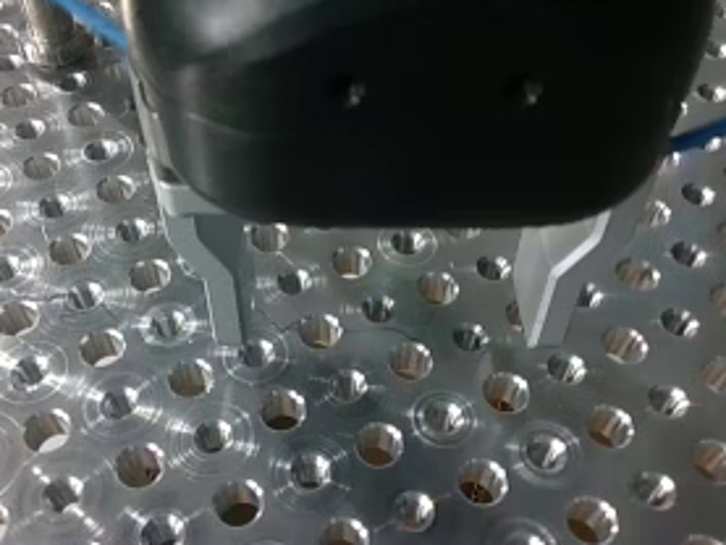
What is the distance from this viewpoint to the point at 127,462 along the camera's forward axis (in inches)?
5.84

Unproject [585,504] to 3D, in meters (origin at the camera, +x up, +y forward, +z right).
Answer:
(-0.043, 0.148, 0.041)

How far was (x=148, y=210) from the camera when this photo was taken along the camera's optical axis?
18.5 cm

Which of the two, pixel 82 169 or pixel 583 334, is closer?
pixel 583 334

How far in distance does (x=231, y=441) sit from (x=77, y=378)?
0.035m

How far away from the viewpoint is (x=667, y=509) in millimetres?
147

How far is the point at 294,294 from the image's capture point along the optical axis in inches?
6.79

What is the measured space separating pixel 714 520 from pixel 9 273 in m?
0.150

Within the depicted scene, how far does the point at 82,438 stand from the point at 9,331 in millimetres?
32

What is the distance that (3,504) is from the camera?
5.55 inches

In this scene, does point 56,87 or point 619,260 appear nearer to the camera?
point 619,260

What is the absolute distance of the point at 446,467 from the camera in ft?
0.491

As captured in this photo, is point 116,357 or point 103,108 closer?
point 116,357

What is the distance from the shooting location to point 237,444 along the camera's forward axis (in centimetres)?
15.0

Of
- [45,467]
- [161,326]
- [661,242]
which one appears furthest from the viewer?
[661,242]

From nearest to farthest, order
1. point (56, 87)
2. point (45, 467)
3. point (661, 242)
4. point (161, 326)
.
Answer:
point (45, 467) → point (161, 326) → point (661, 242) → point (56, 87)

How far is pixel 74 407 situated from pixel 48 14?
0.357 ft

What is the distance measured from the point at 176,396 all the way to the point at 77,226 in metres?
0.052

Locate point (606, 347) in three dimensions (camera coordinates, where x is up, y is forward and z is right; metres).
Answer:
(-0.016, 0.171, 0.052)

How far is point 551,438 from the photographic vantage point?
0.155 meters

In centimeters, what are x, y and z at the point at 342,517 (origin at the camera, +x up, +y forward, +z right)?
(-4.4, 14.3, -0.4)

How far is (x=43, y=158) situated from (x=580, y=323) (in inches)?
5.24

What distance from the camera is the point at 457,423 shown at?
156 mm
